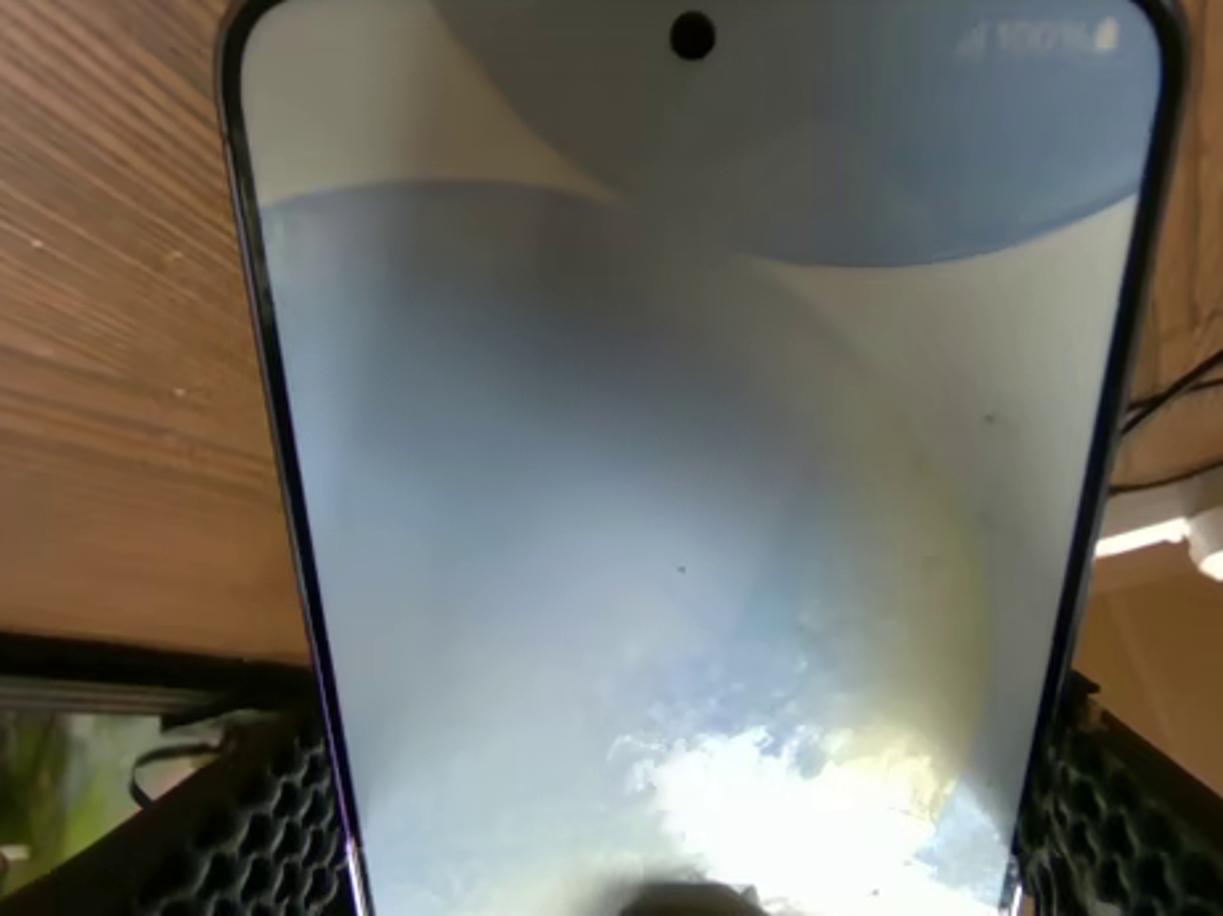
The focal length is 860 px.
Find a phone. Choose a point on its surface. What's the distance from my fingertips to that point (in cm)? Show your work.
Where the fingertips would meet: at (637, 746), depth ≈ 9.5 cm
Phone: at (700, 226), depth ≈ 6.8 cm
Forward = object depth − fingertip depth = 6.8 − 9.5 = -2.7 cm
Right of the fingertips ≈ 0.5 cm
Down from the fingertips ≈ -5.1 cm
Straight-line distance = √(forward² + right² + down²) = √((-2.7)² + 0.5² + (-5.1)²) = 5.8 cm
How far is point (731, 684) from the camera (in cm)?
8.5
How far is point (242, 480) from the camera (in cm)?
27.8
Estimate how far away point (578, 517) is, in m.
0.078
